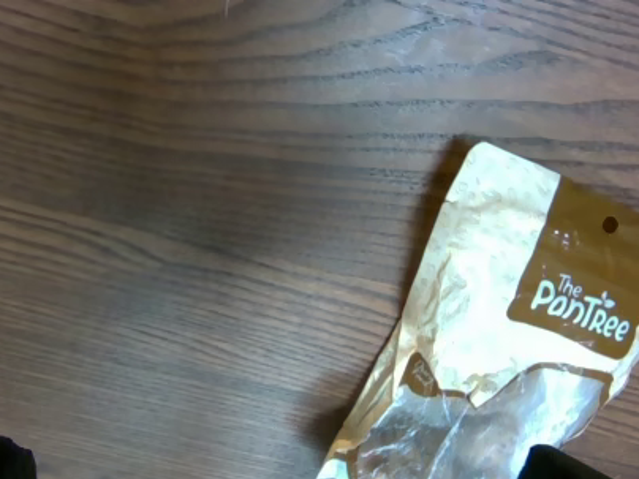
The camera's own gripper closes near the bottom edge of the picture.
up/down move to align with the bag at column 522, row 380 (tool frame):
down 8cm
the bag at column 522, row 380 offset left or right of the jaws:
right 12cm
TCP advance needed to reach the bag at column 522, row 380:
13cm
